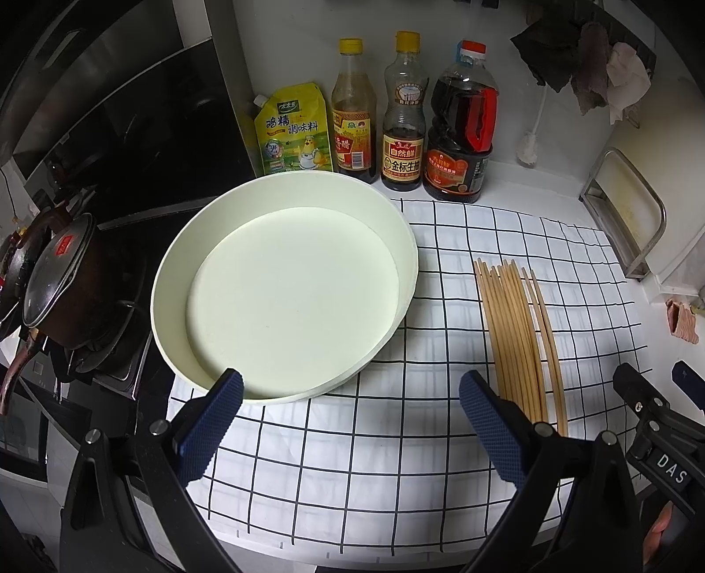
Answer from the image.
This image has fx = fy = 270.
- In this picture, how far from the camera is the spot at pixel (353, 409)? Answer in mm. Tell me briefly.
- Its depth is about 250 mm.
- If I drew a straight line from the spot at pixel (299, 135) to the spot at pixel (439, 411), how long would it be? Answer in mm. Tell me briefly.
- roughly 447 mm
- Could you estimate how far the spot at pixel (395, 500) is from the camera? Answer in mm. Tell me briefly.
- It's roughly 198 mm from the lens.
